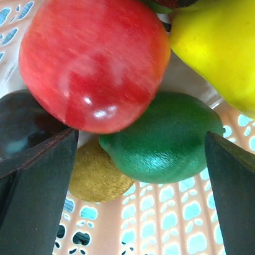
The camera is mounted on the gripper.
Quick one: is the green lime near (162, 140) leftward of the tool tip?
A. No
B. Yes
A
